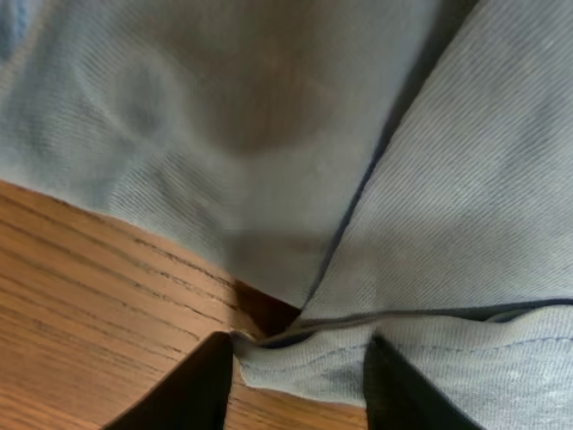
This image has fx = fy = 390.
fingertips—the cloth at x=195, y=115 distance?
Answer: approx. 61 mm
